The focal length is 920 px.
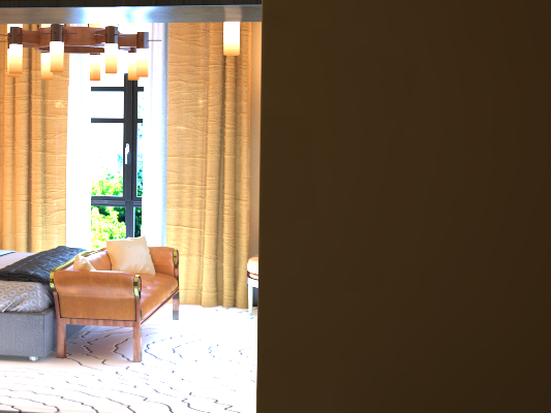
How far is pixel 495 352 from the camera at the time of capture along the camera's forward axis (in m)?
3.47

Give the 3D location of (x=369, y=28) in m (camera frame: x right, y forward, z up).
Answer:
(0.35, 3.41, 0.66)

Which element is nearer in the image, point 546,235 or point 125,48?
point 546,235

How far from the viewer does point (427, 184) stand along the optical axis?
3.44 meters

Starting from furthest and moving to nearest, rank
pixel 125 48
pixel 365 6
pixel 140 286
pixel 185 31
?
pixel 185 31, pixel 125 48, pixel 140 286, pixel 365 6

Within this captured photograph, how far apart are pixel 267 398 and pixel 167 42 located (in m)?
5.26

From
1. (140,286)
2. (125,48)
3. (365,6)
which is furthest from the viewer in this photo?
(125,48)

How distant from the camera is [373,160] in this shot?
3.45m

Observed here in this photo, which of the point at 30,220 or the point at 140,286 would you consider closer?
the point at 140,286

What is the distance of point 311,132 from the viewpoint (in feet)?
11.3

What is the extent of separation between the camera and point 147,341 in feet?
22.2

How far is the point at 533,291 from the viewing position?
11.3 ft

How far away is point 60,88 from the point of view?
27.0 ft

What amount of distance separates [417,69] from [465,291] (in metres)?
0.83

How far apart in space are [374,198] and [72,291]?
322 cm

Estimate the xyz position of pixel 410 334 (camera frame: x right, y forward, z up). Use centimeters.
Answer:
(50, 348, -47)

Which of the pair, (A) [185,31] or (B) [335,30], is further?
(A) [185,31]

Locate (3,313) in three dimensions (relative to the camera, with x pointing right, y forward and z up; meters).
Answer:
(-1.81, 6.02, -0.72)

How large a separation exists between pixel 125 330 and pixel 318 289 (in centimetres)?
390

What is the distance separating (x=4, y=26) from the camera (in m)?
8.22

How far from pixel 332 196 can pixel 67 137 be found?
526 centimetres

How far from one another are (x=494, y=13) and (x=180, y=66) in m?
5.05

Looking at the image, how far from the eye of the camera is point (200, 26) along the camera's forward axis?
8.10m
